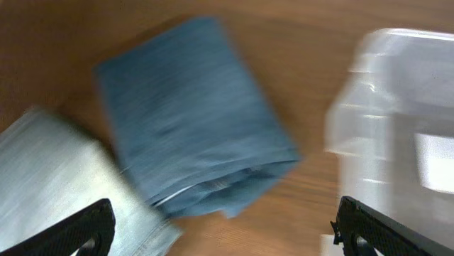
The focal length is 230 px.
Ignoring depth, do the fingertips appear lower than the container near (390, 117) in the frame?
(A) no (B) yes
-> (B) yes
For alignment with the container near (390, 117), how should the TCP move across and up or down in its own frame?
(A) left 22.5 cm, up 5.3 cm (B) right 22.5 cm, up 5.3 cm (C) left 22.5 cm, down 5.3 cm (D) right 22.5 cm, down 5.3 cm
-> (D) right 22.5 cm, down 5.3 cm
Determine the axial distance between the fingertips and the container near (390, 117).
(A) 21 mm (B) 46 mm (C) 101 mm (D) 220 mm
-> (D) 220 mm
